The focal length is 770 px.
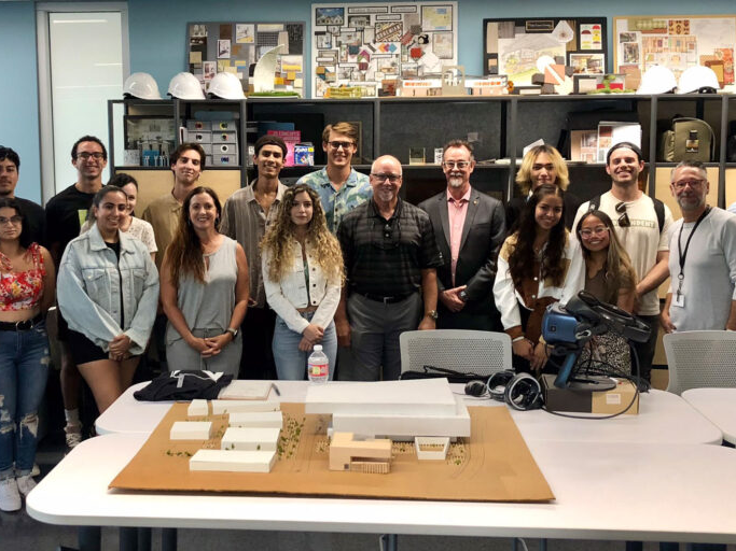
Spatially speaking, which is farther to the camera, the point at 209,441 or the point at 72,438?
the point at 72,438

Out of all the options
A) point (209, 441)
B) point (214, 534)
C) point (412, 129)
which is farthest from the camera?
point (412, 129)

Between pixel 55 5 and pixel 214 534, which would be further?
pixel 55 5

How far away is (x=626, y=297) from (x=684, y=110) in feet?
8.00

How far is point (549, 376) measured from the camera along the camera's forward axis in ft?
8.06

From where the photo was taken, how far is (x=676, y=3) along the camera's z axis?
5.63m

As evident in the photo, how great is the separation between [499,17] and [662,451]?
4291mm

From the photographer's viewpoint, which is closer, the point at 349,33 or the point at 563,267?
the point at 563,267

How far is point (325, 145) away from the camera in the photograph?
4197mm

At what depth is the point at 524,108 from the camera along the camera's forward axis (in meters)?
5.51

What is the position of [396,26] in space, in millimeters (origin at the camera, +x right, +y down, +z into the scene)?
(200, -1807, 5627)

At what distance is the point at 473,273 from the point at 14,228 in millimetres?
2250

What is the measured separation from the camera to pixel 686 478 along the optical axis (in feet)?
6.06

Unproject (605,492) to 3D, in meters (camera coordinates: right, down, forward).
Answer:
(0.52, 0.48, 1.75)

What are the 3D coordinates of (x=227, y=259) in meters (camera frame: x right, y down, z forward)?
(-0.64, -0.07, 3.50)

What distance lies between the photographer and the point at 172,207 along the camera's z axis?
4.23 meters

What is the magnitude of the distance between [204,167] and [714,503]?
149 inches

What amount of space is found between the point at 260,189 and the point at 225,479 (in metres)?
2.51

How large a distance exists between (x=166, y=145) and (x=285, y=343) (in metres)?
2.28

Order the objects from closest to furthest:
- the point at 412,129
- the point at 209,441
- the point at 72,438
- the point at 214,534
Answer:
1. the point at 209,441
2. the point at 214,534
3. the point at 72,438
4. the point at 412,129

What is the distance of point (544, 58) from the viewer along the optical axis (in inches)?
212

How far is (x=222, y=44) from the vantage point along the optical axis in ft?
18.5

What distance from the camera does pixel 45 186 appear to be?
5.98m
